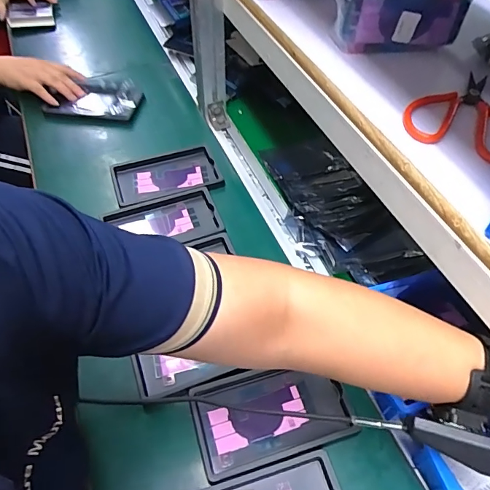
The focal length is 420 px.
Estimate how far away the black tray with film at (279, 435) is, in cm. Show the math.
Edges: (198, 439), (342, 388)
True span ≈ 16.0 cm
Span in the image = √((342 − 198)² + (439 − 388)²) = 153 px
Distance = focal length × true span / span in the image = 420 × 16.0 / 153 = 43.9 cm
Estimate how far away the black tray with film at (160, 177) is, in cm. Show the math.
Edges: (114, 187), (215, 164)
True span ≈ 16.1 cm
Span in the image = √((215 − 114)² + (187 − 164)²) = 104 px
Distance = focal length × true span / span in the image = 420 × 16.1 / 104 = 65.0 cm
